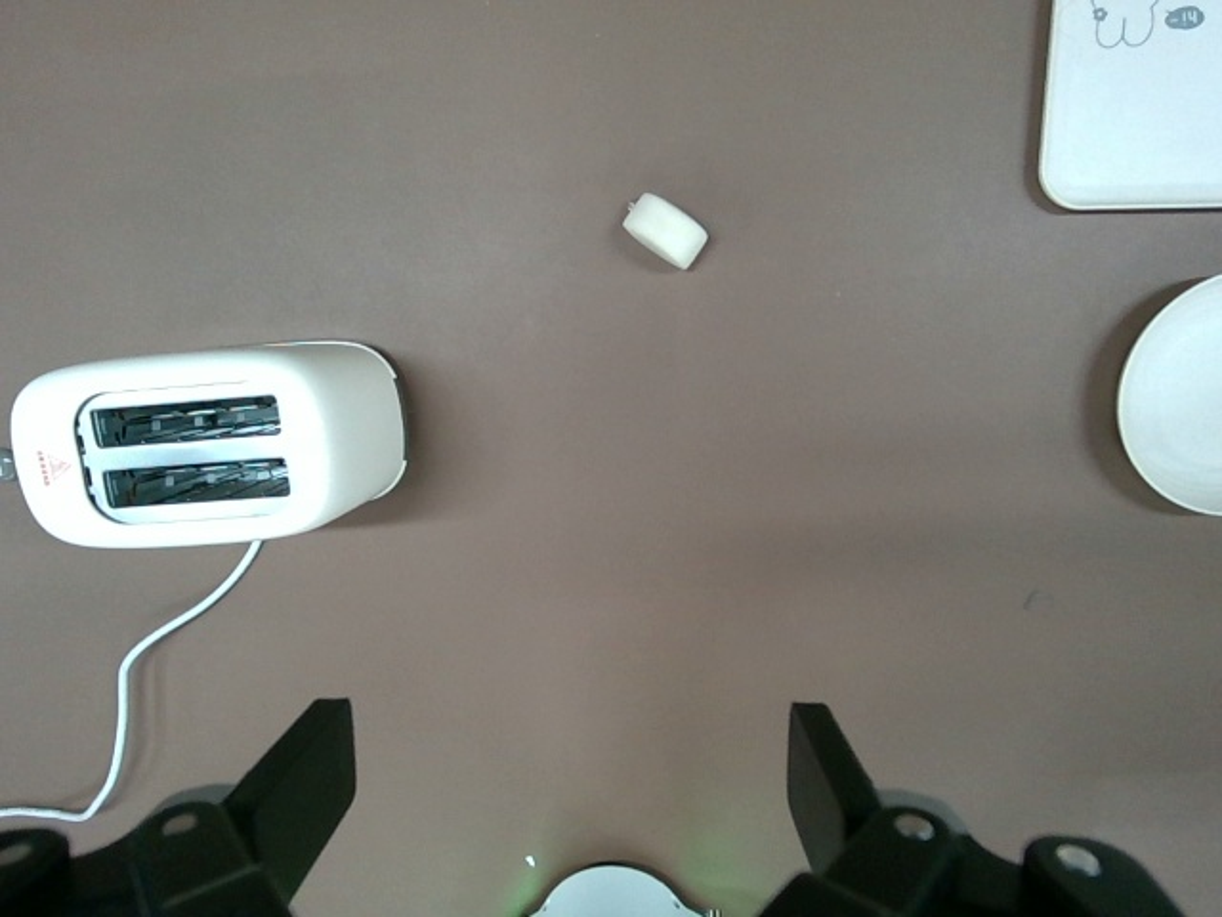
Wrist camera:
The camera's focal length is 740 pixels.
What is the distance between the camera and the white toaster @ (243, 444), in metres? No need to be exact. Roughly 0.49 m.
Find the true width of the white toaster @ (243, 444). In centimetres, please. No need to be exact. I'd estimate 13 cm.
